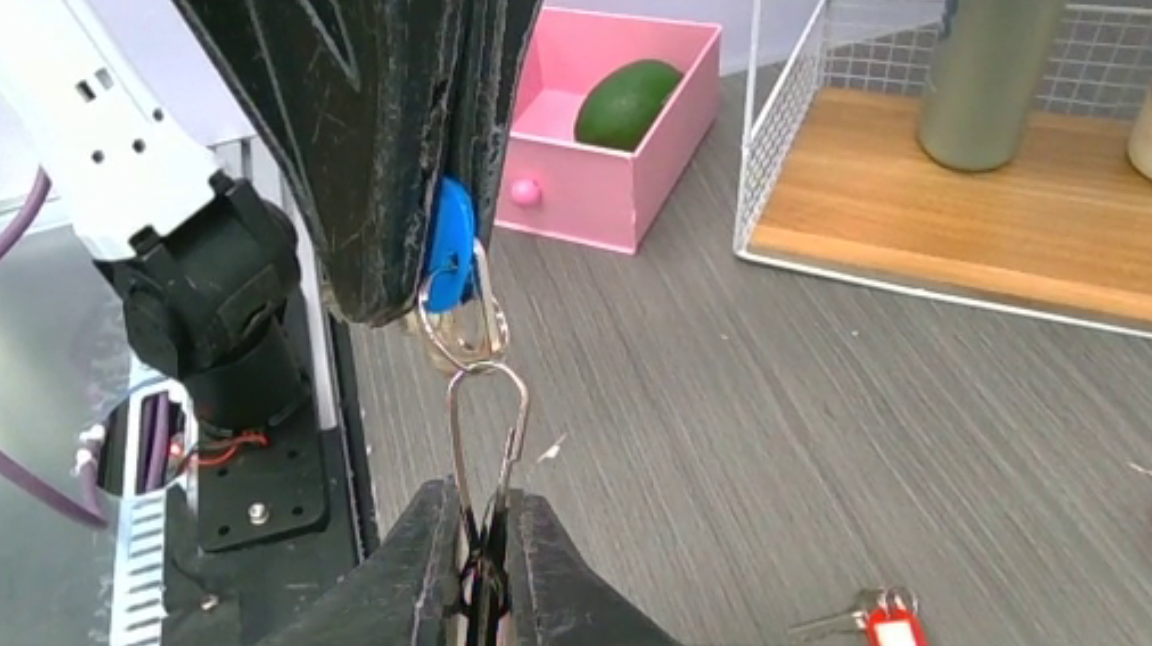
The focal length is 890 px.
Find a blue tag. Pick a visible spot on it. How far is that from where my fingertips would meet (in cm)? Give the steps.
Where the fingertips would meet: pixel (482, 511), depth: about 14.9 cm
Blue tag: pixel (454, 244), depth: about 13.6 cm
Forward = object depth - fingertip depth = 13.6 - 14.9 = -1.3 cm
Right of the fingertips: about -0.4 cm
Down from the fingertips: about -4.2 cm
Total distance = sqrt(forward^2 + right^2 + down^2) = sqrt((-1.3)^2 + (-0.4)^2 + (-4.2)^2) = 4.4 cm
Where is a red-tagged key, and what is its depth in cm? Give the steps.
Position in the image: (893, 631)
Opposite edges: (866, 631), (923, 631)
Span in pixels = 923 - 866 = 57 px
True span: about 2.4 cm
Depth = focal length * true span / span in pixels = 890 * 2.4 / 57 = 37.5 cm
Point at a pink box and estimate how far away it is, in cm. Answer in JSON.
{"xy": [570, 189], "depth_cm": 56.1}
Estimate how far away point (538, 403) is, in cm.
50.7
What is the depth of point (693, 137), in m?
0.62
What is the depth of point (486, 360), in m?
0.14
